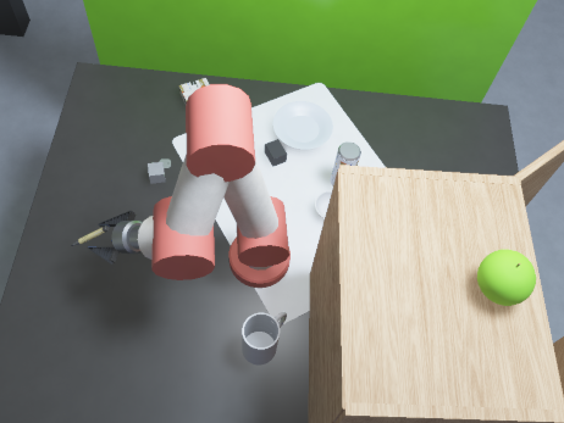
I want to know how far the point at <463, 361> is from the camera. Give it in cm. Leave out the unit. Answer: 82.7
How far does the block seen at <275, 152> lie from the point of view of this shot? Give it in cm. Leave out the unit. Answer: 144.8
Range to the mug seen at <261, 337>? Give it in cm. Leave out the unit. Answer: 126.1
Would you say the point at <300, 111> is behind the point at <181, 205>, depth-wise, from the camera's view? Answer: Yep.
I'd like to know which is nearer the camera: the point at <286, 263> or the point at <464, 204>. Answer: point at <464, 204>
